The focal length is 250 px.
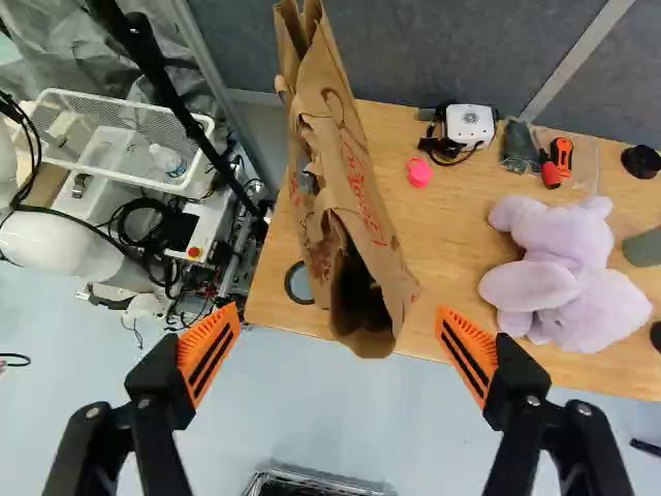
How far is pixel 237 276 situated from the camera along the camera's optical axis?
871 millimetres

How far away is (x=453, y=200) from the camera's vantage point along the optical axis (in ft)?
1.857

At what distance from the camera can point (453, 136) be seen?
557 millimetres

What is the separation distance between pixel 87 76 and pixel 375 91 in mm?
1353

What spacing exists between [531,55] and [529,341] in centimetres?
59.9

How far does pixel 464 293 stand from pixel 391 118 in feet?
1.546

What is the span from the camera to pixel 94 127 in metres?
0.749

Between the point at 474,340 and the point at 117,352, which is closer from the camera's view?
the point at 474,340

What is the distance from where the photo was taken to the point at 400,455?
3.247 feet

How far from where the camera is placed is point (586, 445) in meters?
0.085

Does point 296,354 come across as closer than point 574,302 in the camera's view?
No

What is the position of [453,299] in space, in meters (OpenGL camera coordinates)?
(0.233, -0.083, -0.501)

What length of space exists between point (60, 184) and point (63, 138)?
27.4 cm

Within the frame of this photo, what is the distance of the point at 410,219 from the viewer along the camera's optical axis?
1.819 ft

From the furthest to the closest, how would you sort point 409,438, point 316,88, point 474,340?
point 409,438
point 316,88
point 474,340

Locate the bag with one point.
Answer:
(351, 196)

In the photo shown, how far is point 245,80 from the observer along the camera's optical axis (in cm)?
69.6

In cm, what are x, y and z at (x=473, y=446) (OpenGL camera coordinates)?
(54.6, -76.7, -98.8)
